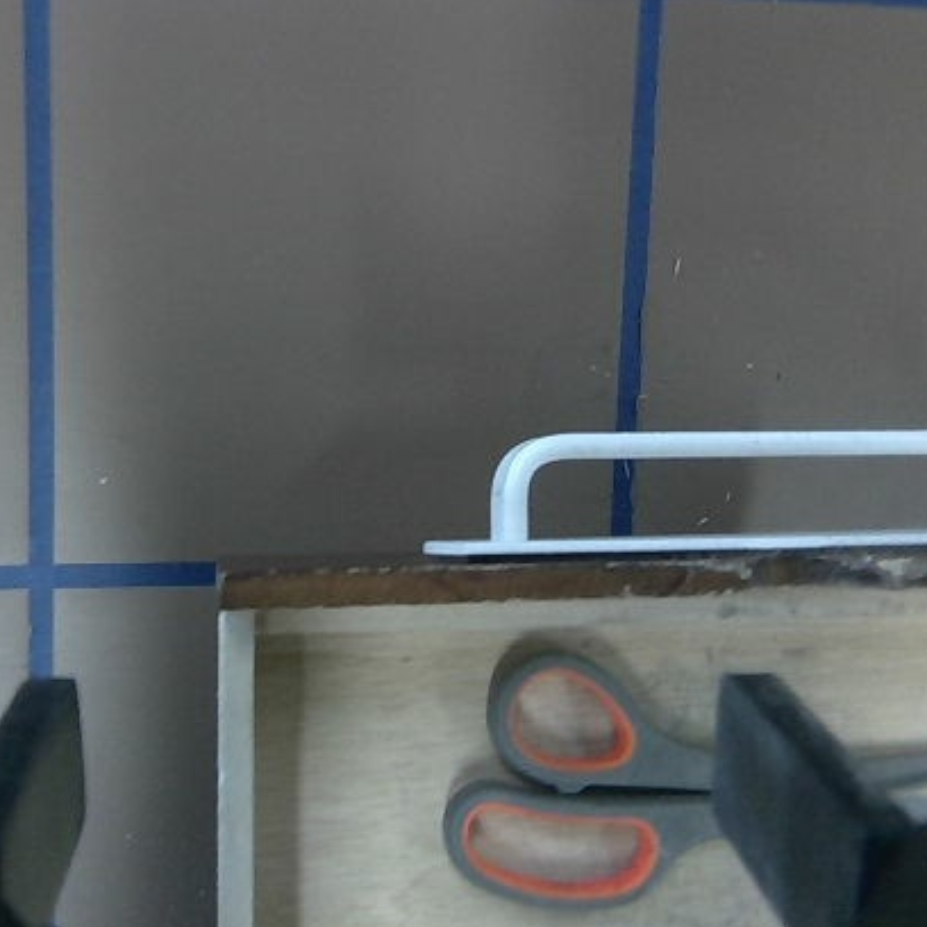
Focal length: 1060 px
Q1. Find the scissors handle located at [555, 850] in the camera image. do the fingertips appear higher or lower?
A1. Higher.

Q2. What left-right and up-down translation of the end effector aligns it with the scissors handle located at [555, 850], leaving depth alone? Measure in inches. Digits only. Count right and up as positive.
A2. (2.3, -5.2)

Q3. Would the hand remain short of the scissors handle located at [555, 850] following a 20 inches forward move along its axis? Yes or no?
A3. No.

